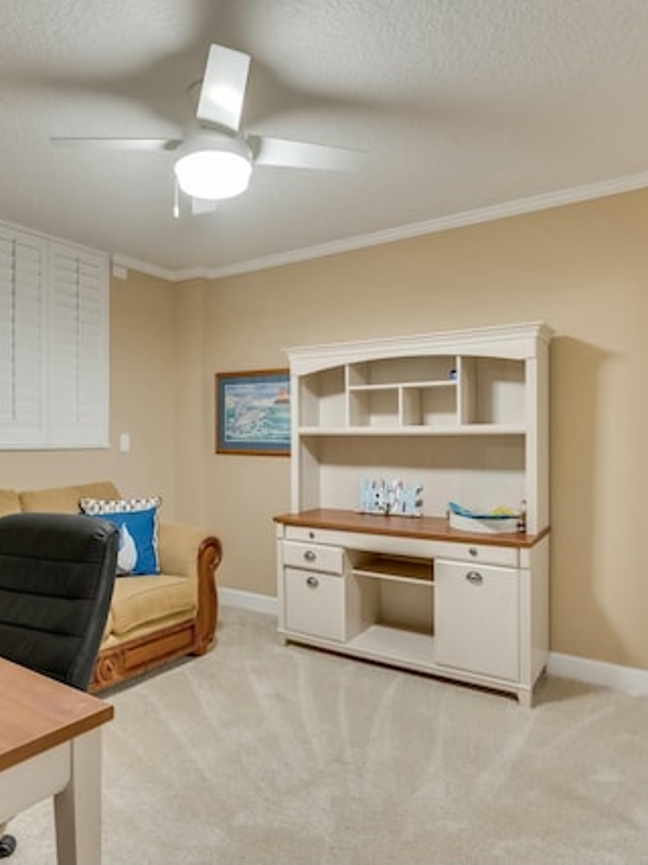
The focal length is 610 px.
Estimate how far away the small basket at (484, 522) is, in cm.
299.8
